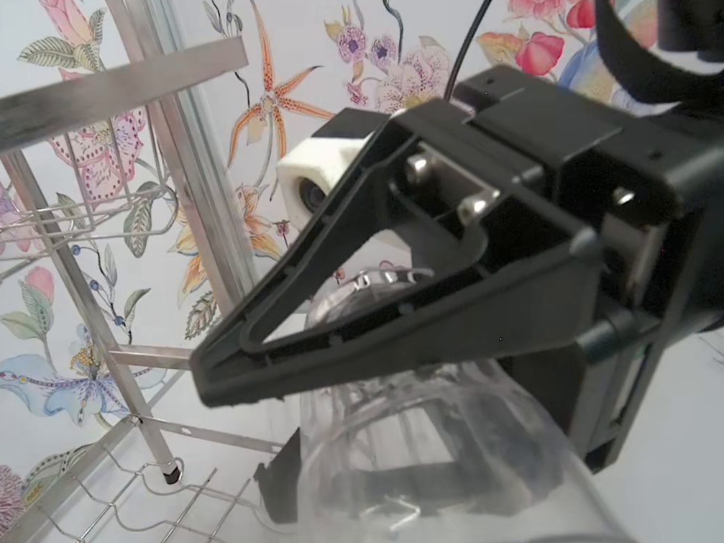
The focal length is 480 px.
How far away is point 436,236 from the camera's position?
0.12 metres

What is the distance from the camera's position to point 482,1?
1.806 ft

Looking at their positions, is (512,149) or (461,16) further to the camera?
(461,16)

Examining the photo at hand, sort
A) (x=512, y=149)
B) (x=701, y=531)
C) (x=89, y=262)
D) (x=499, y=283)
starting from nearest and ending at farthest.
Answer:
(x=499, y=283), (x=512, y=149), (x=701, y=531), (x=89, y=262)

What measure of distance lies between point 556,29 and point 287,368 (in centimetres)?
54.8

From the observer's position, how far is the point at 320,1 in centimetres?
60.0

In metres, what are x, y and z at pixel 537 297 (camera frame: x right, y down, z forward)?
(0.030, 0.005, 0.092)

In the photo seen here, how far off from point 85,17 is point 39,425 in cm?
46.4

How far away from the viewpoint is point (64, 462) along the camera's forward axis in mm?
519

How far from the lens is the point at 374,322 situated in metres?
0.10

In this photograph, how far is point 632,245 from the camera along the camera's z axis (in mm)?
105

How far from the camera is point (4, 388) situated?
47.0 cm

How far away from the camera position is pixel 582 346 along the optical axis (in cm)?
10.6

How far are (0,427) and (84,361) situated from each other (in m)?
0.12

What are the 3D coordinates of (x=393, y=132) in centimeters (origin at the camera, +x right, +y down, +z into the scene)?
(0.7, -3.3, 12.9)

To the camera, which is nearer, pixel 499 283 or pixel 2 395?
pixel 499 283

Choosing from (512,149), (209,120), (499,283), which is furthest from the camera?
(209,120)

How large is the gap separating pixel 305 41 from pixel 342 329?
600 millimetres

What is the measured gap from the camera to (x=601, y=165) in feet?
0.35

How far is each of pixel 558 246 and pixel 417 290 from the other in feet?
0.08

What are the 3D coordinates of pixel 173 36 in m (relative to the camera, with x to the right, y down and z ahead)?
(-0.265, -0.305, 0.669)

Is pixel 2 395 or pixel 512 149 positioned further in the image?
pixel 2 395

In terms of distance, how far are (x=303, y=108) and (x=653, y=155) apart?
1.995 feet
